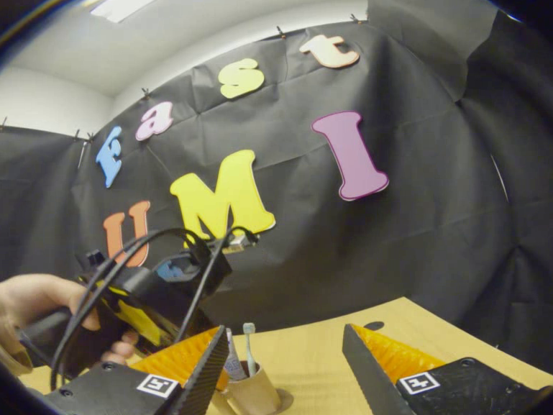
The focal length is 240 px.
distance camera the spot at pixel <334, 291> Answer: approx. 24.0 in
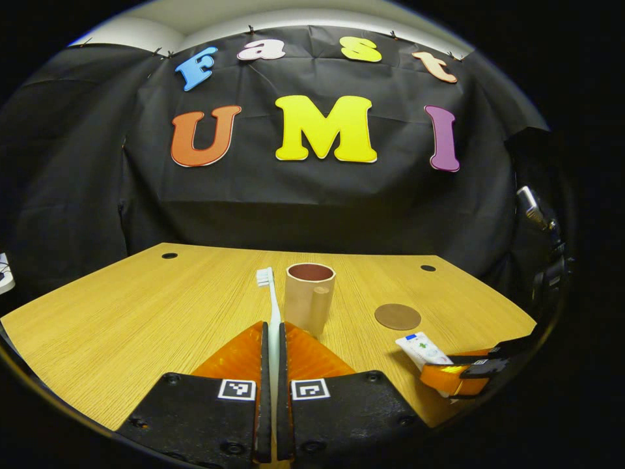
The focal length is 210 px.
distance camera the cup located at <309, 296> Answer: approx. 9.9 in
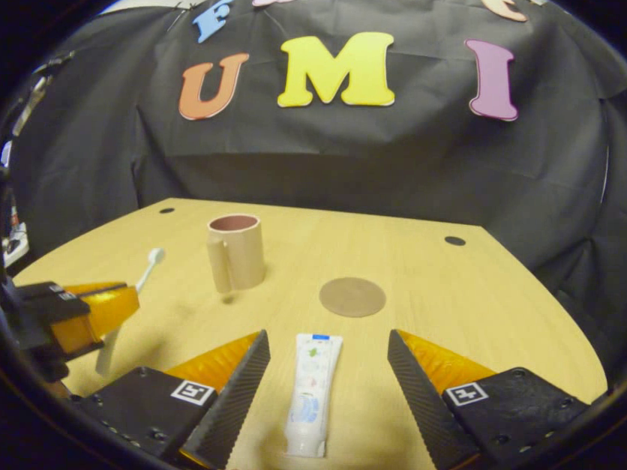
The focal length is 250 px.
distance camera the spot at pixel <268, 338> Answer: approx. 9.7 in
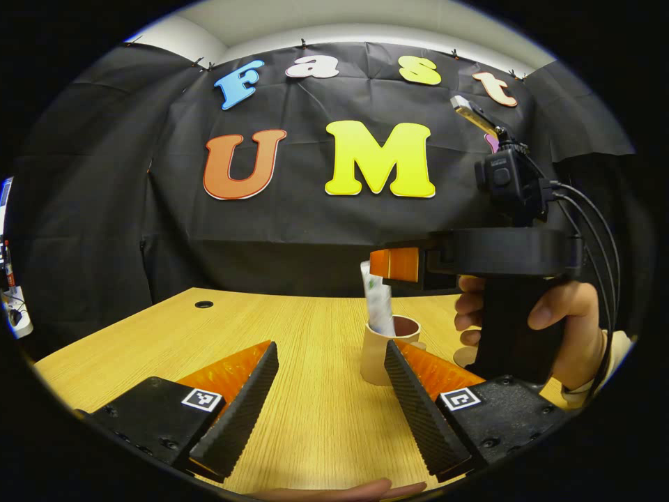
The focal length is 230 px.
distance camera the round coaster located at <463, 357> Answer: approx. 11.0 in
